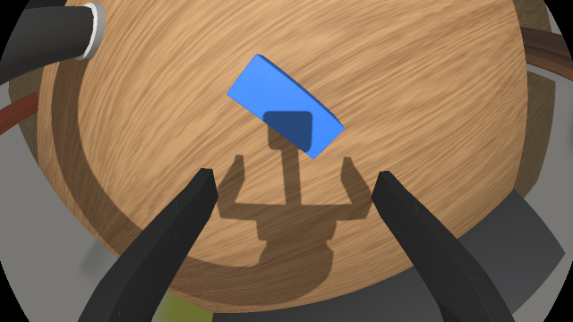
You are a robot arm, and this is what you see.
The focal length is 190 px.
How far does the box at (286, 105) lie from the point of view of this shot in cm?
15.3 cm.
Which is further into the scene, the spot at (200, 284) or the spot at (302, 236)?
The spot at (200, 284).
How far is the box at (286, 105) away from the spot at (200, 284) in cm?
59.2 cm.
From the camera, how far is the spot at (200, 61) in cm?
17.0 cm.
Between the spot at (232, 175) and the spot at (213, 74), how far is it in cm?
13.1 cm.
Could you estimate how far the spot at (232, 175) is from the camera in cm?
24.5 cm.
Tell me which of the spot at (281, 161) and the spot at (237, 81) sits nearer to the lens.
The spot at (237, 81).
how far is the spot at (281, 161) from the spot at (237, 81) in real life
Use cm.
11.7 cm.
